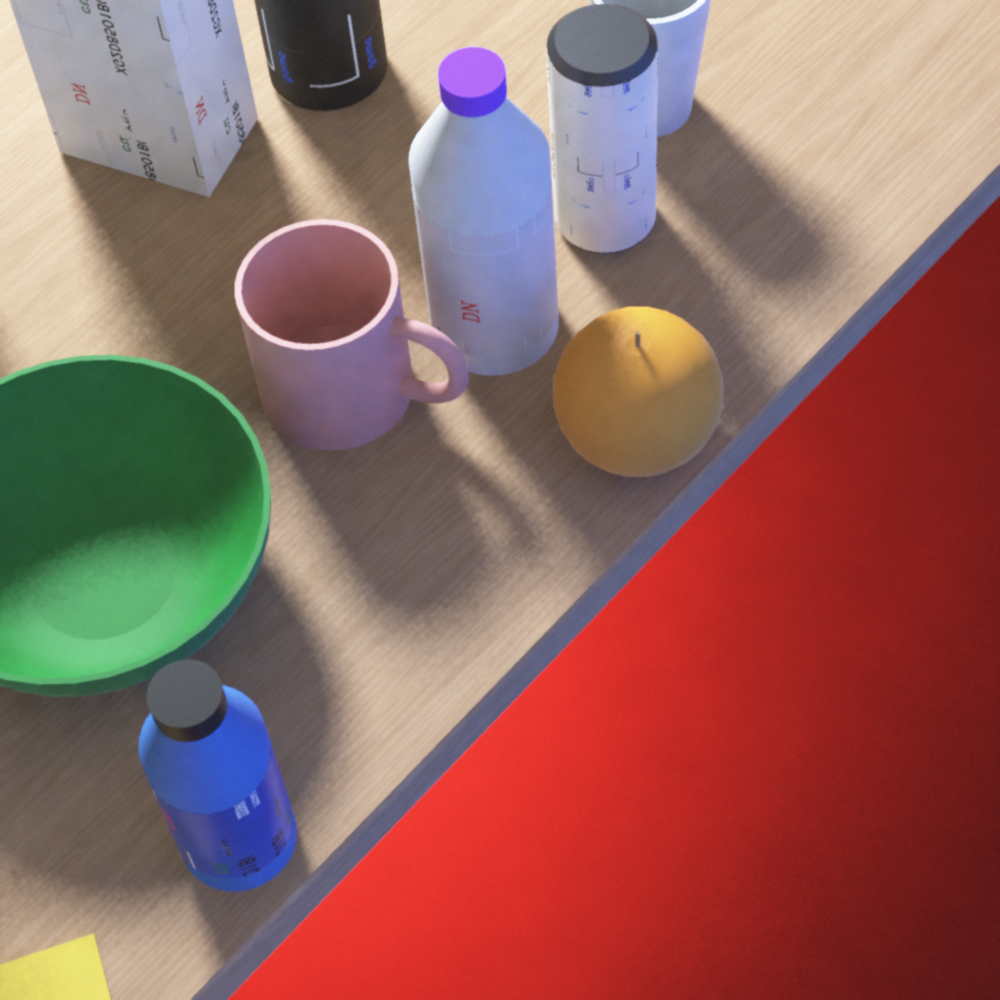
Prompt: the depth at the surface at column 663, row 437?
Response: 102.4 centimetres

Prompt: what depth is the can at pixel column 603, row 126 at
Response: 106.3 centimetres

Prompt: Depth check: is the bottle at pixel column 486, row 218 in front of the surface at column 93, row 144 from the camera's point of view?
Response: Yep

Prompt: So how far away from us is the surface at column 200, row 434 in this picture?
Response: 106.4 centimetres

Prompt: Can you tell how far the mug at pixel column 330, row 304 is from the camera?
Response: 111.5 centimetres

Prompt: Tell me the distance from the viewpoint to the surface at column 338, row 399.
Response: 105.8 centimetres

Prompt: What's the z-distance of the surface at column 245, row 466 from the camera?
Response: 104.4 centimetres

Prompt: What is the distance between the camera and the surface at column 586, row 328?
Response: 104.6 centimetres

